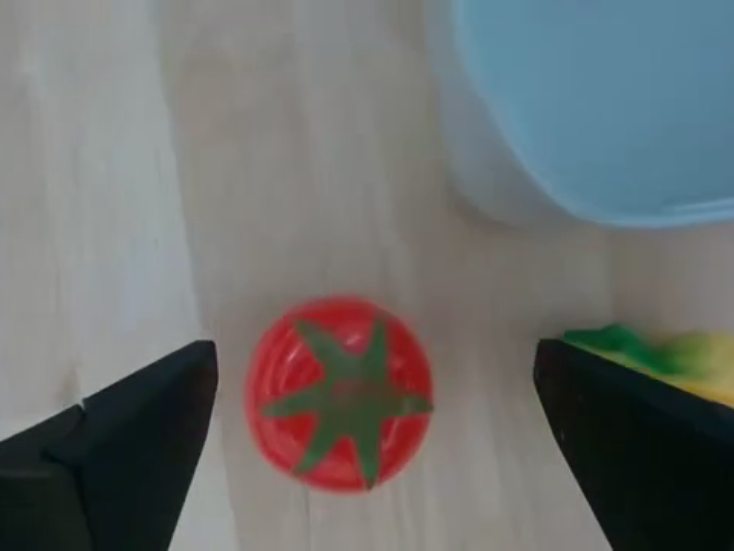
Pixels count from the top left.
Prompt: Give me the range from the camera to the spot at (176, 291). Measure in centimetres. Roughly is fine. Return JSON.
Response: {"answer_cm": 17}

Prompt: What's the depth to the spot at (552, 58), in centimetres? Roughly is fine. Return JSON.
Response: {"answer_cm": 17}

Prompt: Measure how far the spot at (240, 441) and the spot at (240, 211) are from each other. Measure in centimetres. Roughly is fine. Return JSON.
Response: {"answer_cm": 8}

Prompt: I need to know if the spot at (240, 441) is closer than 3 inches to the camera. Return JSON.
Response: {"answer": false}

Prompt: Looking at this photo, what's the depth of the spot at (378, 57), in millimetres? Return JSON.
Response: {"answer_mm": 173}

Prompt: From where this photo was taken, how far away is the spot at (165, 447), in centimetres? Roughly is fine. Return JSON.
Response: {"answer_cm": 8}

